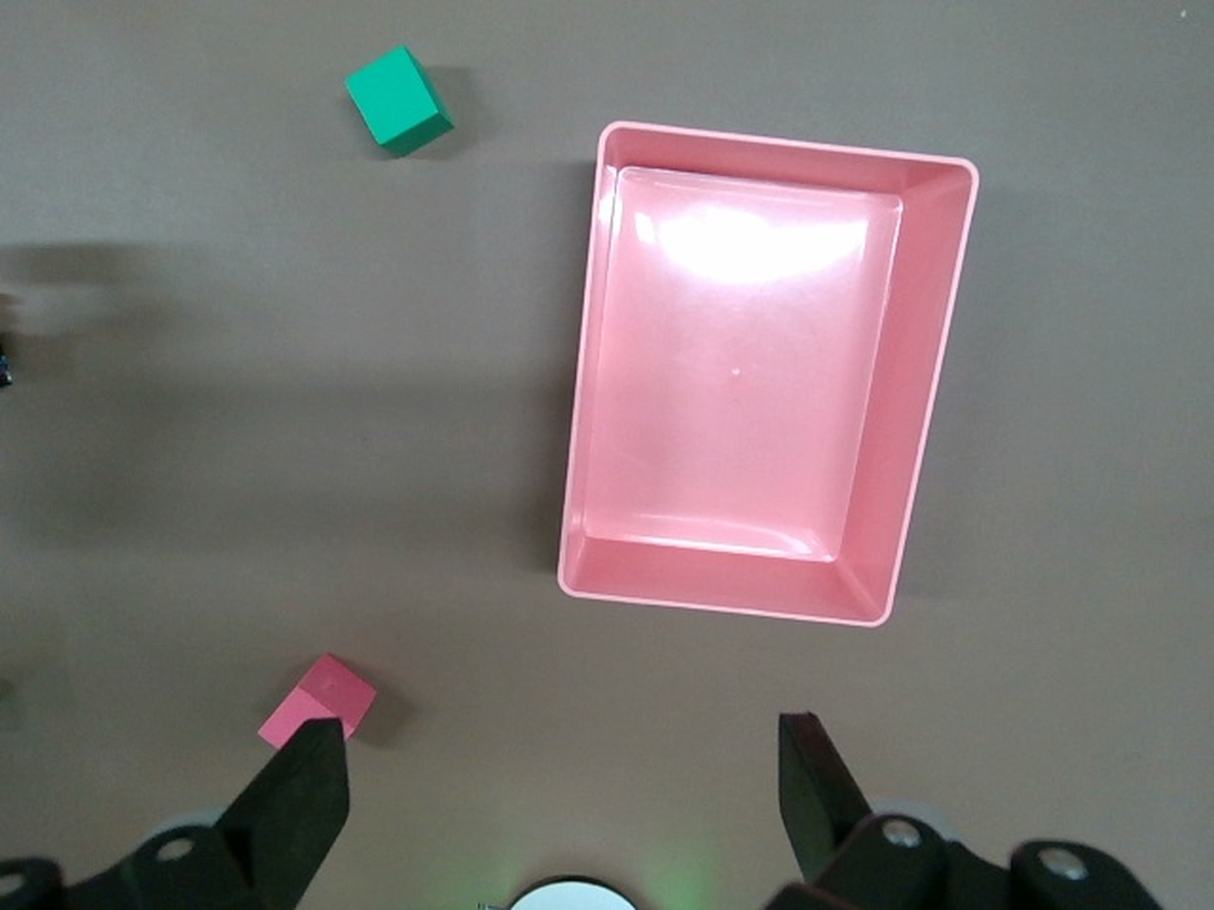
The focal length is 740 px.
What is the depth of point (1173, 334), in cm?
56.7
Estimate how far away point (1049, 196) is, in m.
0.547
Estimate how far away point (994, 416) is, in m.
0.587
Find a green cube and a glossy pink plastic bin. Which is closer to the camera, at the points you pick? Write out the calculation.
Green cube: at (399, 103), depth ~ 50.1 cm
Glossy pink plastic bin: at (772, 279), depth ~ 56.5 cm
Depths: 50.1 < 56.5
Closer: green cube
